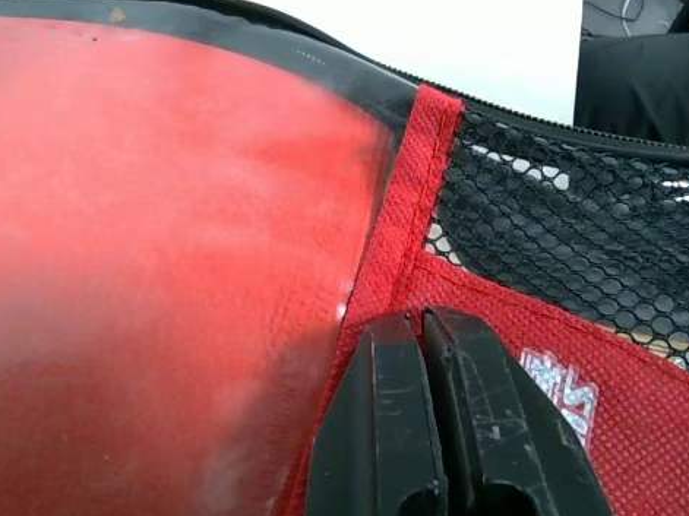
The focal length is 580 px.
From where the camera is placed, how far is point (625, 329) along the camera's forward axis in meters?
0.112

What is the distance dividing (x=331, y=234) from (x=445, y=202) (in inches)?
0.99

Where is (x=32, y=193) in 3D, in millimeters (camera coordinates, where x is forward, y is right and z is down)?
(111, -59, -12)

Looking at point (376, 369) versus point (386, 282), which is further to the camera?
point (386, 282)

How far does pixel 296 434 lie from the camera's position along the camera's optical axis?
0.315ft

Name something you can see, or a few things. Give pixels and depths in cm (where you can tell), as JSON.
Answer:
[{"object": "case", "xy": [110, 277], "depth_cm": 10.5}, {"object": "white printed logo", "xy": [559, 389]}, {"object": "coarse black mesh panel", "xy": [623, 249]}]

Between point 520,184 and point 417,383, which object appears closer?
point 417,383

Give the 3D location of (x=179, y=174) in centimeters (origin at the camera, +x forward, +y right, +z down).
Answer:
(11.7, -3.3, -1.7)

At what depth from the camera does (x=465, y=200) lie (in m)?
0.121

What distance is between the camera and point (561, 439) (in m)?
0.066

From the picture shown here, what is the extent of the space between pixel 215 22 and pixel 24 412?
96mm

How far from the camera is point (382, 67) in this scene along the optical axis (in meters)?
0.137

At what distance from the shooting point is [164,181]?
0.380 feet

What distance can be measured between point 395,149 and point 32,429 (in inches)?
3.39

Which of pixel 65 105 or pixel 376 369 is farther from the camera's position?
pixel 65 105

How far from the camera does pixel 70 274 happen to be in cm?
10.4

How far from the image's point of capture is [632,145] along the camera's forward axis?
0.130 metres

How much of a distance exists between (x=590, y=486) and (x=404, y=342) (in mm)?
30
